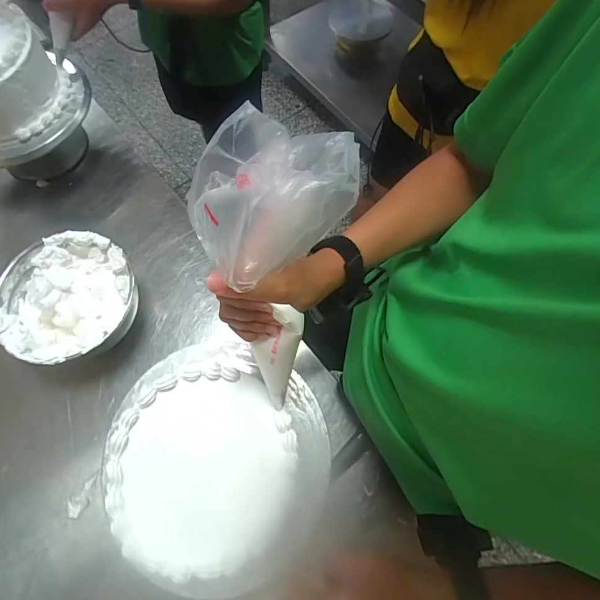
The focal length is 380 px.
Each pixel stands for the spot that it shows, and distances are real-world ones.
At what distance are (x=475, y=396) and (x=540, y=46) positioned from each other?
283mm

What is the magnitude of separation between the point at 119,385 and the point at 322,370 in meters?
0.343

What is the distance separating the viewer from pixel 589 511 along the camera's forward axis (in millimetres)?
292

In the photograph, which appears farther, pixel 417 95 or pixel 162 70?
pixel 162 70

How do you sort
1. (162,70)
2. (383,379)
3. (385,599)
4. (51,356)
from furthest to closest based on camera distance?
(162,70) > (51,356) > (383,379) > (385,599)

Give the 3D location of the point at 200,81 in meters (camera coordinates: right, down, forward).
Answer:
(-0.251, -0.551, 0.887)

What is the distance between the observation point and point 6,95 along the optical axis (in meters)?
0.528

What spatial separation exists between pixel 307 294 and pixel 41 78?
2.062 feet

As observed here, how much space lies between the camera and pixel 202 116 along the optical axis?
1.145 meters

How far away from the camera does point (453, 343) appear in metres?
0.348

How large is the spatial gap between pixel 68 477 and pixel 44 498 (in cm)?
4.6

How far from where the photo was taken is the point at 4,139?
1.943 ft

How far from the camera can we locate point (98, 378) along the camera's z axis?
64.9 cm

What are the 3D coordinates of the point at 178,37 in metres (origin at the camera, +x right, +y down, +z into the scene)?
(-0.260, -0.564, 0.741)

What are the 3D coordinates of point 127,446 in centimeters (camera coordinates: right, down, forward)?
(-18.7, 15.4, 41.8)

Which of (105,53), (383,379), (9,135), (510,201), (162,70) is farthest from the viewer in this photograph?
(105,53)

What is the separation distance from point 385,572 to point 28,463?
0.548 m

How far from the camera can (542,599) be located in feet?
1.299

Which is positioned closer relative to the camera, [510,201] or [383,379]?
[510,201]

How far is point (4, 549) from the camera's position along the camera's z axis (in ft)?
1.896

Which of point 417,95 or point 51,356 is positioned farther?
point 417,95

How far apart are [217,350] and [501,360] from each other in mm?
367

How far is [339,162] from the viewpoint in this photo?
0.246m
